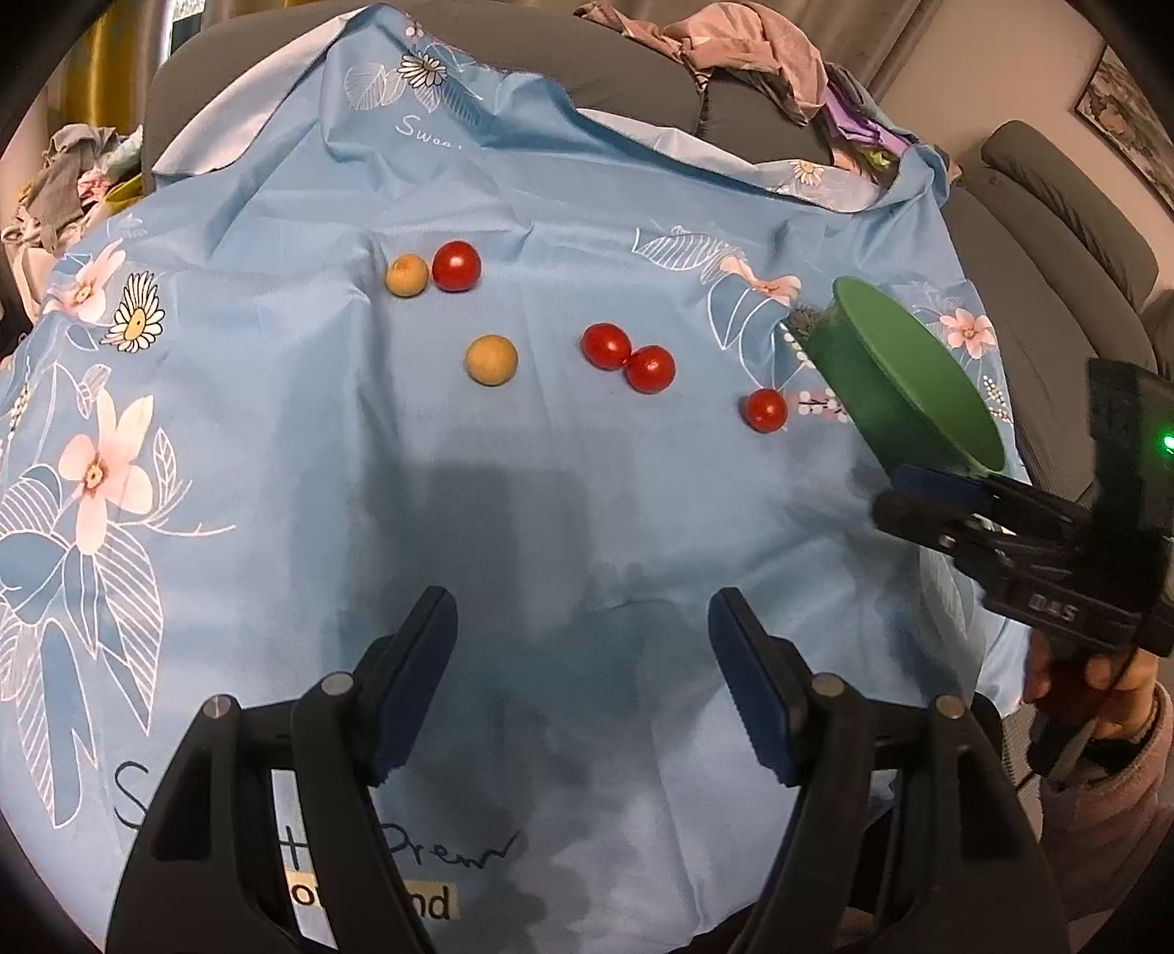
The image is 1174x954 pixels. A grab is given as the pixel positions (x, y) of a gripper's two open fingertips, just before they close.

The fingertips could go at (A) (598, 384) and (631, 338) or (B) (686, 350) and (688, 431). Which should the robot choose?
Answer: A

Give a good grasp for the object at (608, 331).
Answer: [[624, 410], [630, 329]]

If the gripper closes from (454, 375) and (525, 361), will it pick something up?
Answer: Yes

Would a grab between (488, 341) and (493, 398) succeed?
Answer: Yes

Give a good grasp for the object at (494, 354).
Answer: [[428, 382], [547, 354]]

